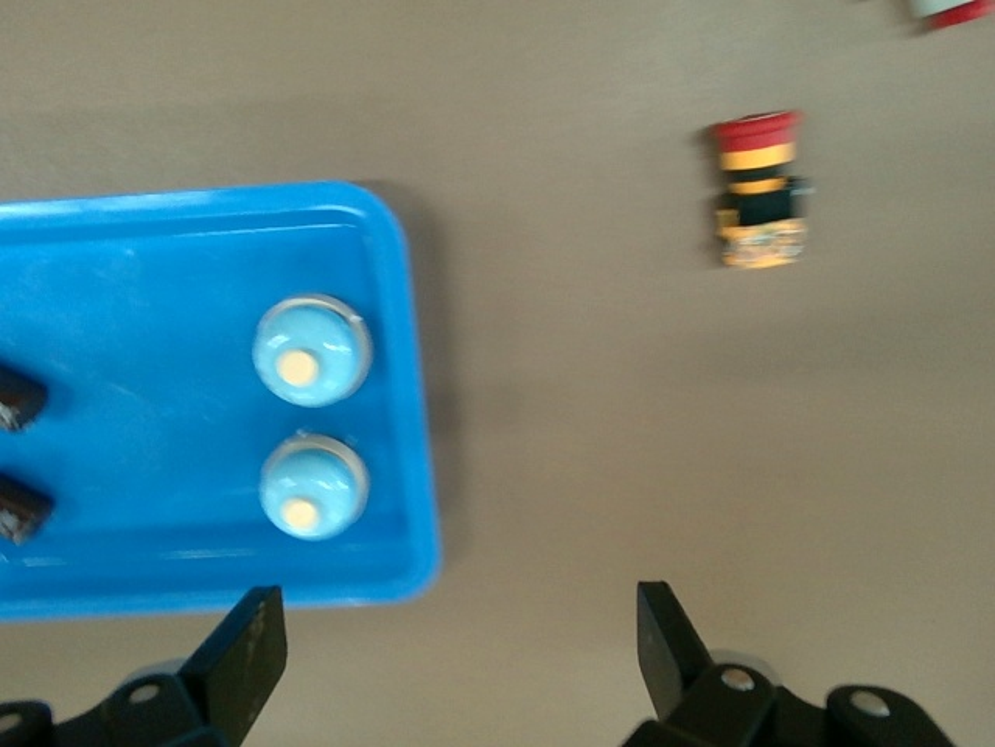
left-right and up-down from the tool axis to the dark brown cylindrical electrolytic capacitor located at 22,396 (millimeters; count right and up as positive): (-273, 25)
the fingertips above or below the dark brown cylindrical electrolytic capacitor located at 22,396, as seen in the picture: below
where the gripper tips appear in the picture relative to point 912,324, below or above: below
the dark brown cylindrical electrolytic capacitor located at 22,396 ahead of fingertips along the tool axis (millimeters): 198
